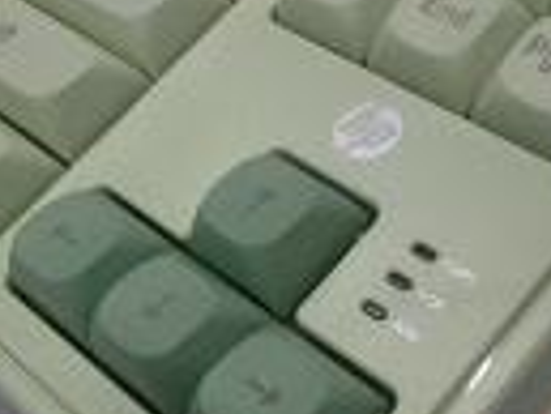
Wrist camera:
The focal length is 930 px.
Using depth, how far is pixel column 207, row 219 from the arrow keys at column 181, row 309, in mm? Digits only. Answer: 14
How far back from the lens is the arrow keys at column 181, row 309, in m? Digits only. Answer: 0.114
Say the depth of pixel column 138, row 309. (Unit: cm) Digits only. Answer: 11.6
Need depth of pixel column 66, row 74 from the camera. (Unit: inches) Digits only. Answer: 5.7
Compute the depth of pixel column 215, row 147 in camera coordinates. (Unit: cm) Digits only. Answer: 13.6
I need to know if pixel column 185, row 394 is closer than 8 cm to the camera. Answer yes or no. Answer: no
